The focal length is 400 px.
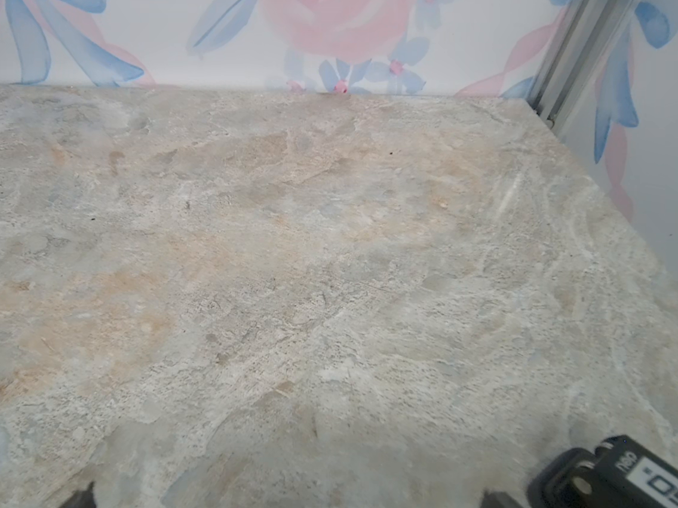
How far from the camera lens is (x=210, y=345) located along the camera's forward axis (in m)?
0.195

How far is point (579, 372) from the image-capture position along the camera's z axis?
21.9cm

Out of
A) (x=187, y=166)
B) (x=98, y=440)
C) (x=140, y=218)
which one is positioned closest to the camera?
(x=98, y=440)

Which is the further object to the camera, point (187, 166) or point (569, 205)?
point (569, 205)

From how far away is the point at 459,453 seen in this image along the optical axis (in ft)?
0.587

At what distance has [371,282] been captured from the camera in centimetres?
24.1

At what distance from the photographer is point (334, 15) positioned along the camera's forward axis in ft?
1.295

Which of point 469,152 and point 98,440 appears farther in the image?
point 469,152

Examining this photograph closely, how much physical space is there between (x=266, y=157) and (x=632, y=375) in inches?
10.26

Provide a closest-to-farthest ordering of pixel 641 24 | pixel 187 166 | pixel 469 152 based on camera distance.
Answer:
1. pixel 187 166
2. pixel 469 152
3. pixel 641 24

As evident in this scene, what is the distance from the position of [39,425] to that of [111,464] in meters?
0.038

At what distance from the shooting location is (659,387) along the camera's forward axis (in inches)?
8.66

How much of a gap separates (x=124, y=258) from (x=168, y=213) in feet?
0.142

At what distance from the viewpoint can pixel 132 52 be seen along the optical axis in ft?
1.253

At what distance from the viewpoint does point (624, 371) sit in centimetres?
22.4

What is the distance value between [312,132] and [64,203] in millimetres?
194

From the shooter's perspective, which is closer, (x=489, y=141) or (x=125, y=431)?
(x=125, y=431)

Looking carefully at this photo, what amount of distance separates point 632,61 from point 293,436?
41.6 cm

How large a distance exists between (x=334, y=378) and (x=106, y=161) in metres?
0.228

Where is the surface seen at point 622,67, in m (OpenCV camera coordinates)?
(0.245, -0.152, 0.401)

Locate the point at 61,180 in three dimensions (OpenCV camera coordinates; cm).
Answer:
(-19.4, -4.8, 26.4)

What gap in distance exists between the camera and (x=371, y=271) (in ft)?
0.809

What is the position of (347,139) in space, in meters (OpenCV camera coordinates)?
(0.004, -0.087, 0.344)
